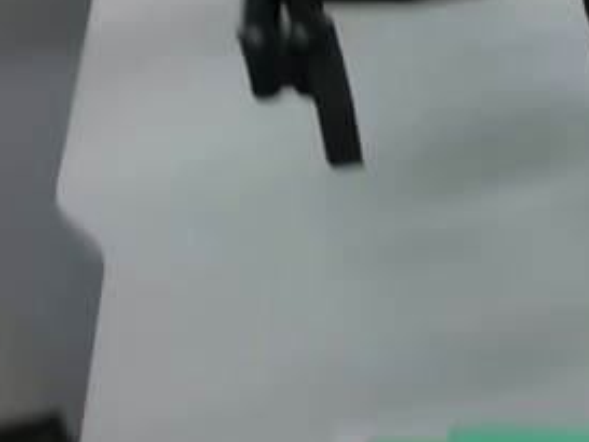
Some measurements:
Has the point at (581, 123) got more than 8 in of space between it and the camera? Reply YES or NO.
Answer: YES.
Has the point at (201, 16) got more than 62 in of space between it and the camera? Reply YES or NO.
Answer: NO.
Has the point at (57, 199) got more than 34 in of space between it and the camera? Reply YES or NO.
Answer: NO.
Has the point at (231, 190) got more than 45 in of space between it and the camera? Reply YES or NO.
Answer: NO.
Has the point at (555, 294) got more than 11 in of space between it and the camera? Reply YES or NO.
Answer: YES.
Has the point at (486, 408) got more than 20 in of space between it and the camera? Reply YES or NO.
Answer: NO.
